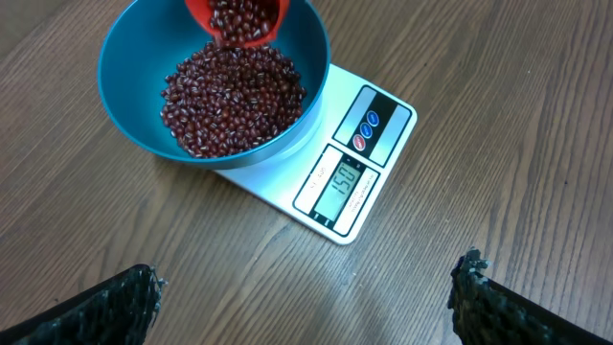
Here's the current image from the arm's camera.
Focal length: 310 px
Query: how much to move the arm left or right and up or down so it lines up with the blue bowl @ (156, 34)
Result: left: 12.8cm / up: 6.3cm
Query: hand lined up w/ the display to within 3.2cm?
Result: no
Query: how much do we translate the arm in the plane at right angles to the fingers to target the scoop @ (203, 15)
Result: left: 6.9cm / up: 7.6cm
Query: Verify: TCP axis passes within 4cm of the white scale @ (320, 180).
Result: no
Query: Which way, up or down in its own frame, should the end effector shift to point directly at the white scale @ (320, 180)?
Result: down
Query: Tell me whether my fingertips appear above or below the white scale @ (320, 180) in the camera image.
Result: below
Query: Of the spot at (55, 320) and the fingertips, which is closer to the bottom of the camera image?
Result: the spot at (55, 320)
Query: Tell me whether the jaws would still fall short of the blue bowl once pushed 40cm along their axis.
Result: no
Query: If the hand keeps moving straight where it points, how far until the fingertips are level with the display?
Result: 17.7cm
